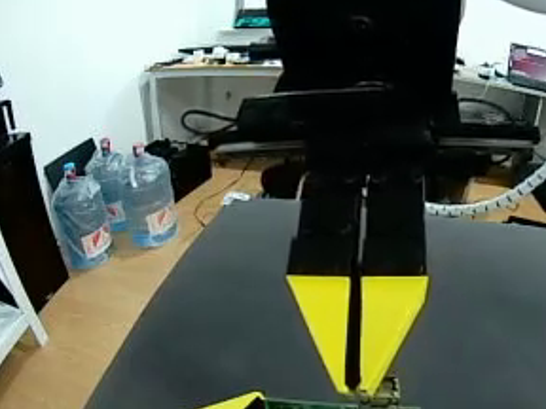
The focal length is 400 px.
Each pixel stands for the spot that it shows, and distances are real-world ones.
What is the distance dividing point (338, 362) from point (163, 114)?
10.080ft

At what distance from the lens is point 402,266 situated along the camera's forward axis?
13.5 centimetres

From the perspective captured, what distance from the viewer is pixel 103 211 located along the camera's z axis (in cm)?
188.4

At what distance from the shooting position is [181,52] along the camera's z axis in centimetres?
285.7

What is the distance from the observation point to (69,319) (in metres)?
1.542

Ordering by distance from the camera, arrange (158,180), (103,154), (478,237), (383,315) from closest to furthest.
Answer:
(383,315) → (478,237) → (158,180) → (103,154)

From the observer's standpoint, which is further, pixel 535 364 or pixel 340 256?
pixel 535 364

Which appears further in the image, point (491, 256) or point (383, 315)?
point (491, 256)

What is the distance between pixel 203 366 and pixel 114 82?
2463 mm

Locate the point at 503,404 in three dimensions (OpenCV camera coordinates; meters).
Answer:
(0.189, 0.174, 0.269)

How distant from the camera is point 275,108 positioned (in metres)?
0.170

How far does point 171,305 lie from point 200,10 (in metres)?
3.103

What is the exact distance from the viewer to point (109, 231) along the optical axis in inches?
76.50

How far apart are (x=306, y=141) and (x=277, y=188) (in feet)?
3.744

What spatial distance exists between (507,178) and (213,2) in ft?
9.121

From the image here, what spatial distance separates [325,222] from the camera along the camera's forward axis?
0.155 meters

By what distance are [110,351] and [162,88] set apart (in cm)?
205.3

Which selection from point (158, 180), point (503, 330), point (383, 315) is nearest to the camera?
point (383, 315)

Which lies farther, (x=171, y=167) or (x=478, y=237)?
(x=171, y=167)

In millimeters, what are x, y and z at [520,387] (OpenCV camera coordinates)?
(215, 166, 280)

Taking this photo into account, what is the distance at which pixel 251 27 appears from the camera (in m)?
3.150

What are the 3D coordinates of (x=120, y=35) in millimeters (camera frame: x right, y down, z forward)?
(-1070, -1085, 2317)

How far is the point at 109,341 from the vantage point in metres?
1.416
